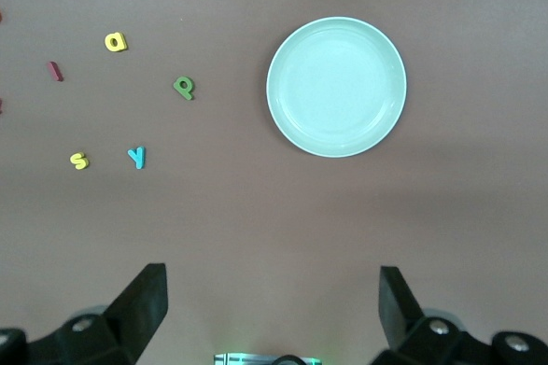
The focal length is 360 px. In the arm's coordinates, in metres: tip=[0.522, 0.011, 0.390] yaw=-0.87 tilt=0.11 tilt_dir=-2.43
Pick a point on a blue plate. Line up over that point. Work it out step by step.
Blue plate: pixel (336, 79)
Going straight down, the gripper lands at: (289, 126)
Offset right in the picture ≈ 0.069 m
Offset up in the picture ≈ 0.066 m
Picture right, in the arm's axes = (cos(yaw), sin(yaw)) = (cos(-0.87), sin(-0.87)) = (0.645, -0.764)
Picture up, in the arm's axes = (-sin(yaw), cos(yaw)) = (0.764, 0.645)
Move = offset right * picture right + offset up * picture up = 0.069 * (0.645, -0.764) + 0.066 * (0.764, 0.645) = (0.095, -0.010) m
New position = tip + move = (0.522, 0.011) + (0.095, -0.010) = (0.617, 0.001) m
Distance to move = sqrt(0.095^2 + (-0.010)^2) = 0.096 m
Lined up before moving (within 0.02 m)? 0.096 >= 0.02, so no
